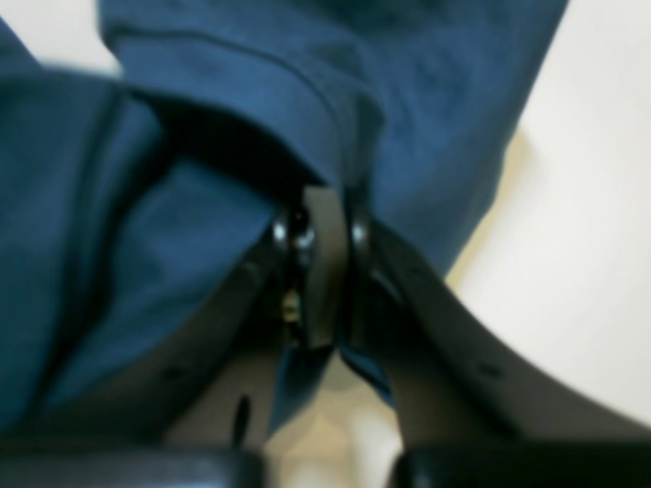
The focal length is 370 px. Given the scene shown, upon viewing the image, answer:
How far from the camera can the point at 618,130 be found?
169mm

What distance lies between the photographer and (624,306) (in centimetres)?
16.6

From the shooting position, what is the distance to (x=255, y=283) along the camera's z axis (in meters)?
0.082

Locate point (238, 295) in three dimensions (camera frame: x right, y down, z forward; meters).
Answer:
(-0.018, 0.011, 0.079)

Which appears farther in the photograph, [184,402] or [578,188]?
[578,188]

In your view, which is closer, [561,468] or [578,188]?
[561,468]

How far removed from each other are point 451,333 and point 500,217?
4.87 inches

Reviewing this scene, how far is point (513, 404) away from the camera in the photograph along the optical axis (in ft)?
0.165

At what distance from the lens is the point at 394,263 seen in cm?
8.5

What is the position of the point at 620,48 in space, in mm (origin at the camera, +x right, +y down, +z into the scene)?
(139, -92, 170)

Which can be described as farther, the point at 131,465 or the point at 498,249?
the point at 498,249

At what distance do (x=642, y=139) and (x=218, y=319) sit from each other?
0.204 meters

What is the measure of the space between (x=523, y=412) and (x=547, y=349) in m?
0.140

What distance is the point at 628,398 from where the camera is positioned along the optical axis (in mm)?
162

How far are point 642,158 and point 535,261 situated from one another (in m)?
0.070

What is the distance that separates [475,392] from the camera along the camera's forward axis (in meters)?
0.053

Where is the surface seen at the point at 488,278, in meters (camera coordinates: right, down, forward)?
(0.075, 0.016, 0.168)

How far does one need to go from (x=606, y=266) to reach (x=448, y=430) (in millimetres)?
154

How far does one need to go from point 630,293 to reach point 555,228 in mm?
45

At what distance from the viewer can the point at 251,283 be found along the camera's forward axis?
82mm

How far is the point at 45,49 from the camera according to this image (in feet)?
0.574
